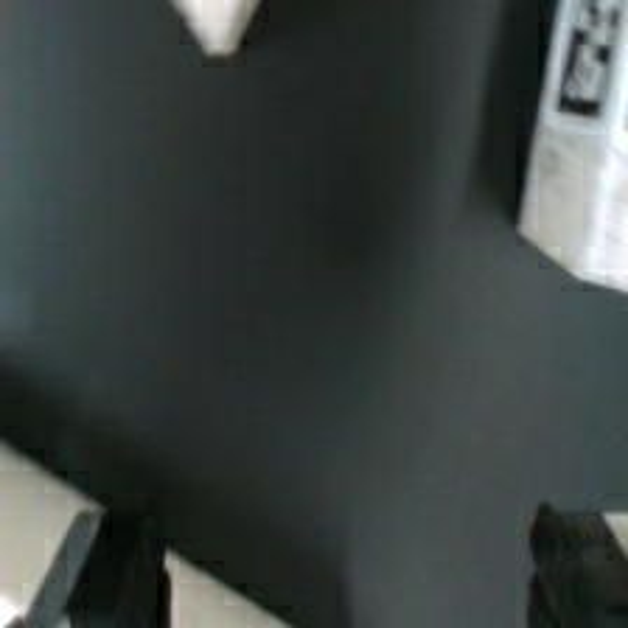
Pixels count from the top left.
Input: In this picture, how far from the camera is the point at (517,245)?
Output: 138 mm
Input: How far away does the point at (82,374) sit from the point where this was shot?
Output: 135 mm
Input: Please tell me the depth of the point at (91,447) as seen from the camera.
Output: 139 mm
